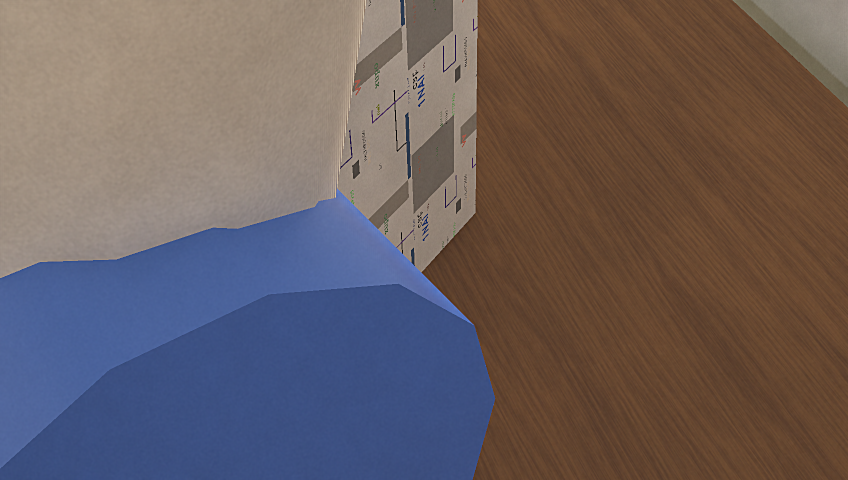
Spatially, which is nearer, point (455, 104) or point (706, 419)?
point (706, 419)

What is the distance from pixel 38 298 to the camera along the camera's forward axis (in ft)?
0.513

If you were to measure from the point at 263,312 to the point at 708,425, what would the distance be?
0.293 meters

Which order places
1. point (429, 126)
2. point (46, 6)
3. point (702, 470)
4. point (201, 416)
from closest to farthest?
point (46, 6)
point (201, 416)
point (702, 470)
point (429, 126)

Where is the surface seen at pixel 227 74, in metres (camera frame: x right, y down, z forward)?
(-0.026, -0.022, 0.151)

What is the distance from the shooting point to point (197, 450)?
0.539 feet

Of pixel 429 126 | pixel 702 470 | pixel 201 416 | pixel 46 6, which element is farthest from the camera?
pixel 429 126

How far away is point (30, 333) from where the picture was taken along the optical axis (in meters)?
0.154

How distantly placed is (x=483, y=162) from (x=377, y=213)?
0.119m

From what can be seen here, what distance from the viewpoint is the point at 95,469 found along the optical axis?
15.4cm

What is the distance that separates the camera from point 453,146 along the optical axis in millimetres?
456

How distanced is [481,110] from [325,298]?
1.326 feet

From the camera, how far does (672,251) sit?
481mm

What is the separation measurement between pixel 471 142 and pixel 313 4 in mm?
316

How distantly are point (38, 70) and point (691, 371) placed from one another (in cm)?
33.5

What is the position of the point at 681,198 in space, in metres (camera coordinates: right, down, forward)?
(0.115, -0.019, 0.506)

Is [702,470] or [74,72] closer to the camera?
[74,72]

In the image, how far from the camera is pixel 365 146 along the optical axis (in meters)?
0.395

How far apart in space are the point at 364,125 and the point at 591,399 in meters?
0.134

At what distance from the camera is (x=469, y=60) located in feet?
1.445

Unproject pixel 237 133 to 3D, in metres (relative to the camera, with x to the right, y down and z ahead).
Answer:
(-0.026, -0.015, 0.157)

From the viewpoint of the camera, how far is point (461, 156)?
1.530 feet
